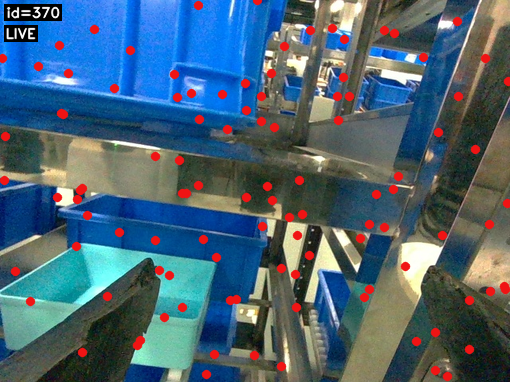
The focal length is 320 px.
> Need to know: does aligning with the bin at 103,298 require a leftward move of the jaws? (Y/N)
Y.
